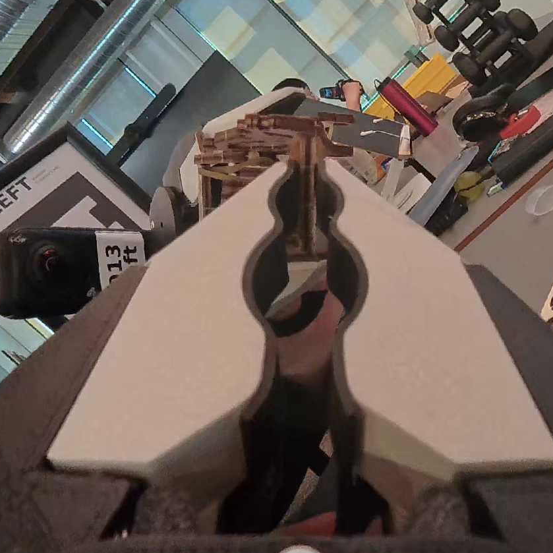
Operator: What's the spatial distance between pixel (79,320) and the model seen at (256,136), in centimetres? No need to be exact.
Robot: 9 cm
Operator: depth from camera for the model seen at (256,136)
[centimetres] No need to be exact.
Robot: 16 cm
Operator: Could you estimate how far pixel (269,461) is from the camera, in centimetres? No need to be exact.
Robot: 40 cm
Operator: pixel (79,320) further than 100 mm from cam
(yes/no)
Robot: no
